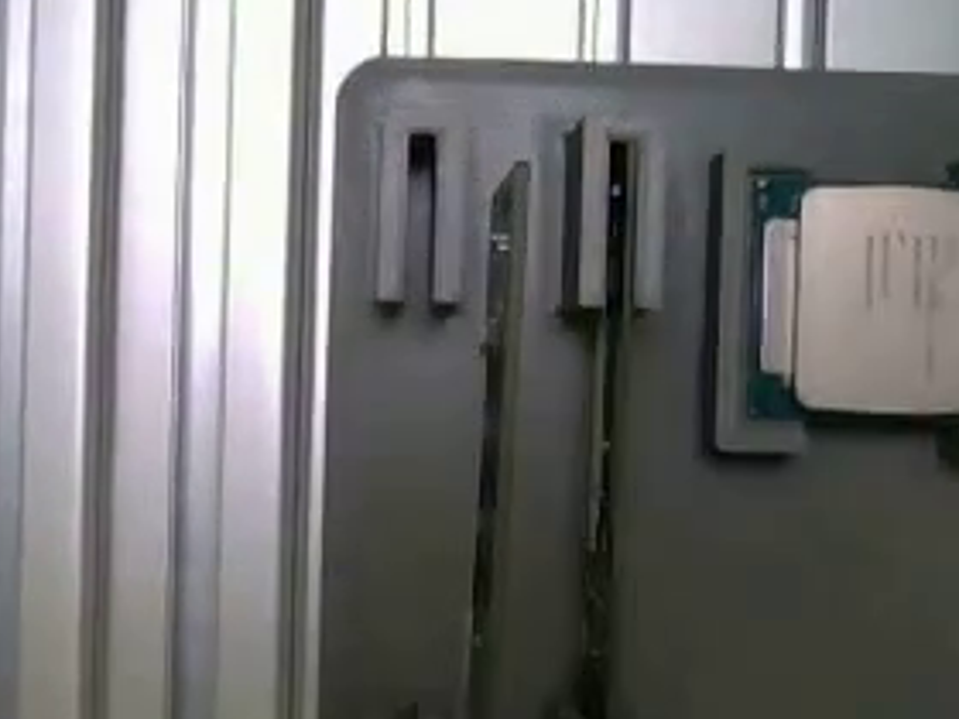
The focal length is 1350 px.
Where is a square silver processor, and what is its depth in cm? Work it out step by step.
Location: (892, 316)
Edge pixels: (892, 186), (892, 412)
Apparent size = 412 − 186 = 226 px
Real size ≈ 4.2 cm
Distance from the camera = focal length × real size ÷ apparent size = 1350 × 4.2 ÷ 226 = 25.1 cm
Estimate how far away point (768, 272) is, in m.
0.251
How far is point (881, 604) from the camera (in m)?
0.264
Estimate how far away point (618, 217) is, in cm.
24.5
